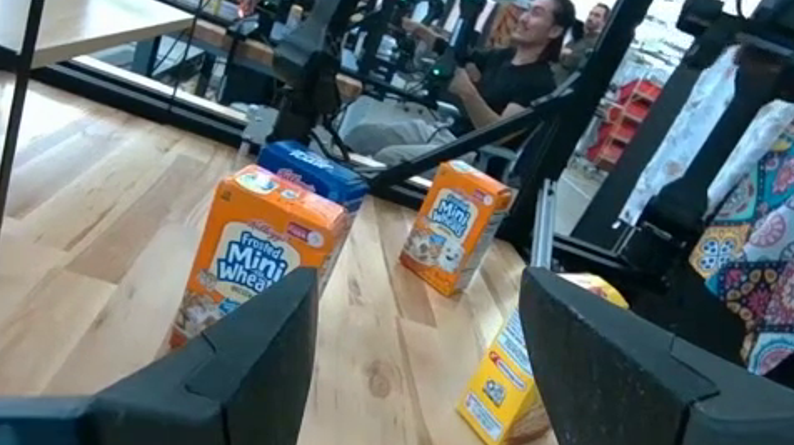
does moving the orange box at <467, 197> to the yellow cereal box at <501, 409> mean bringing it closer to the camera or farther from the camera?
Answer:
closer
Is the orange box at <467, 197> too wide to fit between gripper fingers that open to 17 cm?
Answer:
no
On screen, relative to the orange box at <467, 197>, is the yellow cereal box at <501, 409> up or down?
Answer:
down
